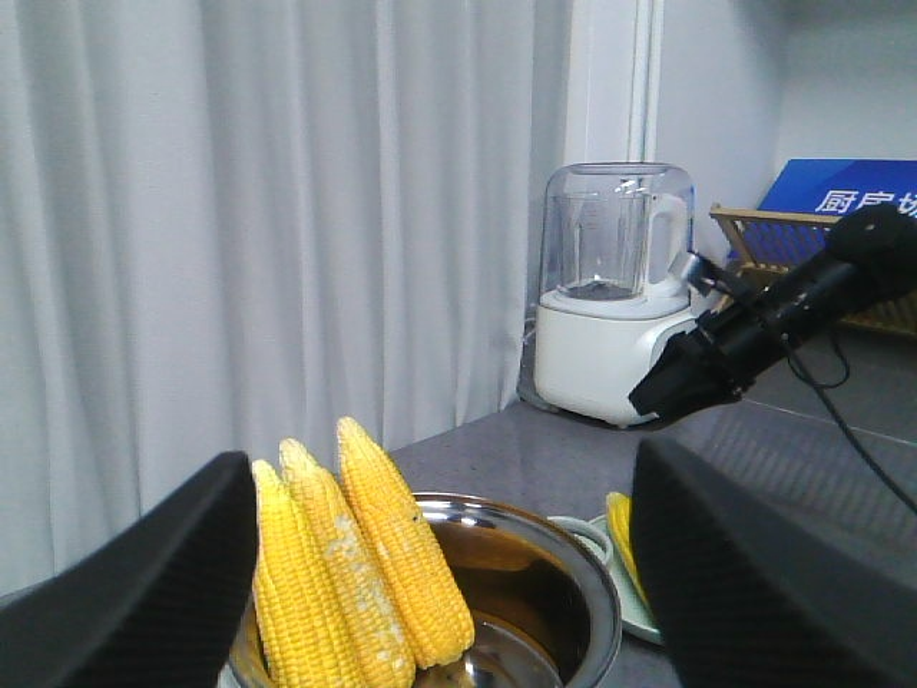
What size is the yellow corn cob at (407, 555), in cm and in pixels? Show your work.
Actual size ≈ 18.0 cm
Opposite edges: (350, 418), (452, 660)
Apparent size = √((452 - 350)² + (660 - 418)²) = 263 px
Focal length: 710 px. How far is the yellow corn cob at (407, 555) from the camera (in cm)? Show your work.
Distance = focal length · actual size / apparent size = 710 · 18.0 / 263 = 48.6 cm
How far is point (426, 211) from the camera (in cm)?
91.3
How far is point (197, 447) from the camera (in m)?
0.755
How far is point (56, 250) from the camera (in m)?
0.632
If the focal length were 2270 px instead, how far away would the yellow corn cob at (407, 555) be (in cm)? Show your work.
Distance = focal length · actual size / apparent size = 2270 · 18.0 / 263 = 155.4 cm
